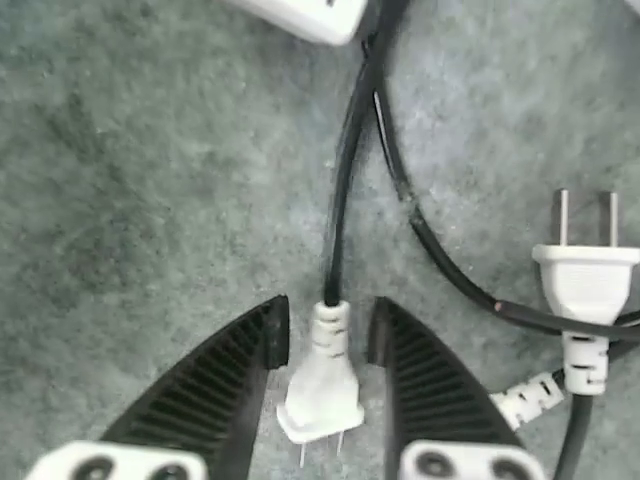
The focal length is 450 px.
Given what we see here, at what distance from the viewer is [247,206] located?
12.2cm

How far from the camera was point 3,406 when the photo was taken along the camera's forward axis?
0.466ft

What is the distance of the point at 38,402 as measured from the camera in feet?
0.464

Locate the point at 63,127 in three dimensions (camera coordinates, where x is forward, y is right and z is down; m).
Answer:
(0.116, -0.068, -0.029)

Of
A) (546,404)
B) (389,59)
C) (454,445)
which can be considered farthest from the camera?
(546,404)

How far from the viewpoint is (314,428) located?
5.40 inches

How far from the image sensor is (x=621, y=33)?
0.109 meters

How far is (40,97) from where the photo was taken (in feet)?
0.373

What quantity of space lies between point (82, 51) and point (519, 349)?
143mm

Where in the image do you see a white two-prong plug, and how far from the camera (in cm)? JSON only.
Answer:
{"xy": [322, 384], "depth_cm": 13.3}

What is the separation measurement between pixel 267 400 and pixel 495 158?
0.098 metres

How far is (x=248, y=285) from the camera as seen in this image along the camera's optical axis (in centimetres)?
12.9

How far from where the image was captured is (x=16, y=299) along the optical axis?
0.429ft

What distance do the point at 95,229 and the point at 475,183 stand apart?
0.341 ft

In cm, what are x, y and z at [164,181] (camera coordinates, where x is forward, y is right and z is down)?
(12.0, -4.4, -1.6)

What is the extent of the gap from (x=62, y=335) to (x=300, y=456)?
0.271 feet

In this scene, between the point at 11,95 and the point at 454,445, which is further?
the point at 11,95

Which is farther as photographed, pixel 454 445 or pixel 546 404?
pixel 546 404
